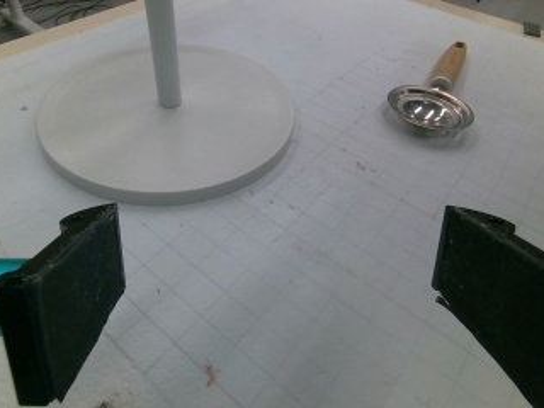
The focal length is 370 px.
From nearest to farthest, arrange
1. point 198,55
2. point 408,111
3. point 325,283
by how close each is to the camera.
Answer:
point 325,283 < point 408,111 < point 198,55

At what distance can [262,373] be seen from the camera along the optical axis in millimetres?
179

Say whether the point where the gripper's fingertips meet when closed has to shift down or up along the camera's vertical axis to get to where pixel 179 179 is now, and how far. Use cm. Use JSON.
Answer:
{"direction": "up", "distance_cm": 2.3}

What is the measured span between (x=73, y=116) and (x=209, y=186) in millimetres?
132

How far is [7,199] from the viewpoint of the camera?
0.750ft

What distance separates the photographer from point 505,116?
1.211 feet

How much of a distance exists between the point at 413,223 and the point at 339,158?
2.96 inches

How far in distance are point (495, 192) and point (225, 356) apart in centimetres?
23.5

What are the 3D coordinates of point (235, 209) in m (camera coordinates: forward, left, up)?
(0.247, 0.025, -0.004)

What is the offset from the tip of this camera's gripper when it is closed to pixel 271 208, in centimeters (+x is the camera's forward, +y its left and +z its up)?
(13.9, 0.2, 0.3)

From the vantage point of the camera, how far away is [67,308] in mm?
68

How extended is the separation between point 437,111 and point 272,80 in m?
0.150

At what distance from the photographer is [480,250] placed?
0.083 m

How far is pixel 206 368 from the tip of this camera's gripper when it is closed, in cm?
10.2

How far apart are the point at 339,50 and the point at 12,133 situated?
34.0cm

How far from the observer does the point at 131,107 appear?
0.962 ft

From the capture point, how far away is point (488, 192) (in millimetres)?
290

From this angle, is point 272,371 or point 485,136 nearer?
point 272,371

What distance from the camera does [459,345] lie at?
203 mm

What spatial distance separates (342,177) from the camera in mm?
282

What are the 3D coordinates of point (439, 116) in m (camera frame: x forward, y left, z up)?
(0.334, -0.145, 0.077)

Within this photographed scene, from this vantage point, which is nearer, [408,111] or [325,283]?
[325,283]

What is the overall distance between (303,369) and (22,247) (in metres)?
0.175

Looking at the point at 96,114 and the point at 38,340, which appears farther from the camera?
the point at 96,114

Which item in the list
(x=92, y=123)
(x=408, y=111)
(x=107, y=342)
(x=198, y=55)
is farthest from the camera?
(x=198, y=55)

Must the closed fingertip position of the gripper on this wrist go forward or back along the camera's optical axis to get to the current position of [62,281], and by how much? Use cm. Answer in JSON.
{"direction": "back", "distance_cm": 4.7}

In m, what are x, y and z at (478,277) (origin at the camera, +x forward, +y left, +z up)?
(0.083, -0.044, -0.016)
